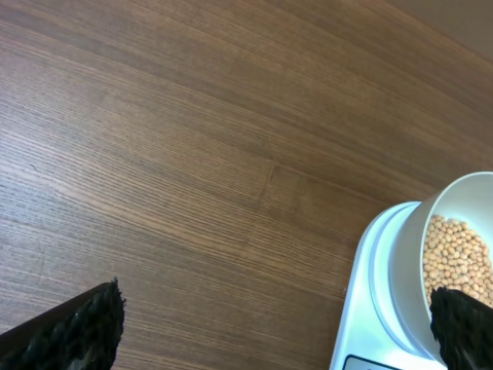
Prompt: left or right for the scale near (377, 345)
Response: right

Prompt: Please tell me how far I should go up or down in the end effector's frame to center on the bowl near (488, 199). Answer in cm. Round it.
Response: 7 centimetres down

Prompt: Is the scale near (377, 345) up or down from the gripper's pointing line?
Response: down

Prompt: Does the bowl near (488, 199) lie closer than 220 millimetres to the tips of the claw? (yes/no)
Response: no

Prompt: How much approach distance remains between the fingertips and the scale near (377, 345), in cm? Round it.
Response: approximately 13 centimetres

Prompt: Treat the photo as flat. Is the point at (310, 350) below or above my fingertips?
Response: below

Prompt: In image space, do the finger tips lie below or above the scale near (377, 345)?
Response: above

